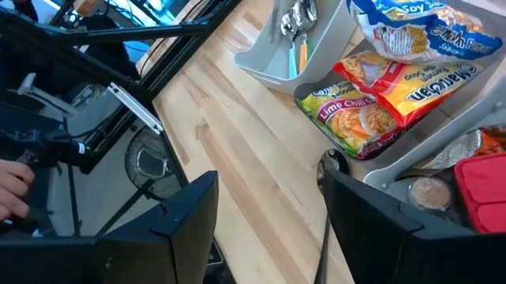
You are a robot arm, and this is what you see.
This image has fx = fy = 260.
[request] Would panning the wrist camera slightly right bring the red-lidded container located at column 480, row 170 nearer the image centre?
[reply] Yes.
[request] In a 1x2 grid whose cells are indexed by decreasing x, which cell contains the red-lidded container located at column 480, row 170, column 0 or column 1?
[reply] Column 0.
